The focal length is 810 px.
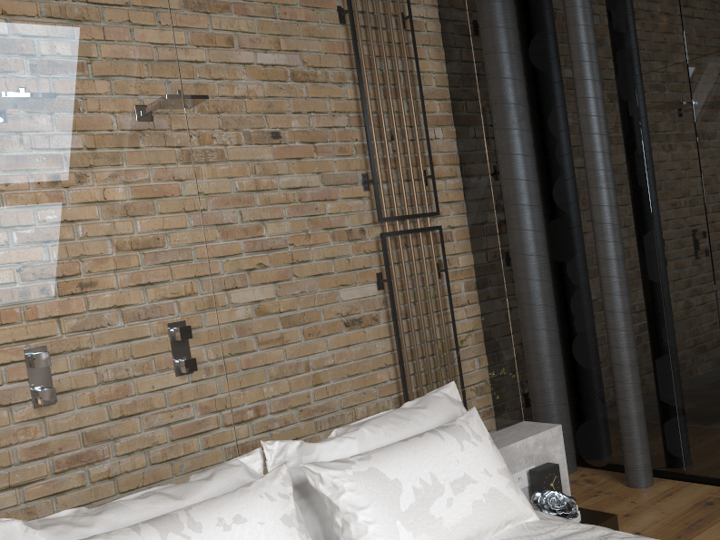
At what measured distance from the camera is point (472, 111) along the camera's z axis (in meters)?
3.49

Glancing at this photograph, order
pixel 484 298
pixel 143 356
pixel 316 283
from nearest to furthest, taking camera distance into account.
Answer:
1. pixel 143 356
2. pixel 316 283
3. pixel 484 298

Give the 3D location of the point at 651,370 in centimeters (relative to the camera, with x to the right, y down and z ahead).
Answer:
(148, 51, 403)

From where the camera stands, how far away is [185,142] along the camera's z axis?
8.72ft

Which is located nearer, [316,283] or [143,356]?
[143,356]

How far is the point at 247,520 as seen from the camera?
2081 millimetres

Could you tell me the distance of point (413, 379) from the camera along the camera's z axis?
125 inches

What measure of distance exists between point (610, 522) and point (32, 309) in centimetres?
219

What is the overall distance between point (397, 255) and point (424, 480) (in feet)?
3.37

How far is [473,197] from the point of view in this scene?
11.3 feet

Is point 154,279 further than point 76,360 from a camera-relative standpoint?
Yes

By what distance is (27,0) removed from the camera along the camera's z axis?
2390 millimetres

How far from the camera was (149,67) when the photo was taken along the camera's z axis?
102 inches

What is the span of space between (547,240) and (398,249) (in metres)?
1.55

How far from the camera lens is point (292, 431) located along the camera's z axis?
111 inches

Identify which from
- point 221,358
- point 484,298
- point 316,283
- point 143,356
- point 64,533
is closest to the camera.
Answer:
point 64,533

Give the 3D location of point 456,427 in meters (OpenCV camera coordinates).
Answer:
(0.32, 0.52, 2.65)

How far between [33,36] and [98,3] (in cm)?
24

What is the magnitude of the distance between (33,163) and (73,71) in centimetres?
32

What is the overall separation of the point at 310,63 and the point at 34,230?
1179 mm

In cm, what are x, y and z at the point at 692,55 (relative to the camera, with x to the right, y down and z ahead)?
(152, -98, 367)

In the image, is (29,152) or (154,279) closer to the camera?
(29,152)

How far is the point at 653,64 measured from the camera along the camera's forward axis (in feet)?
12.5
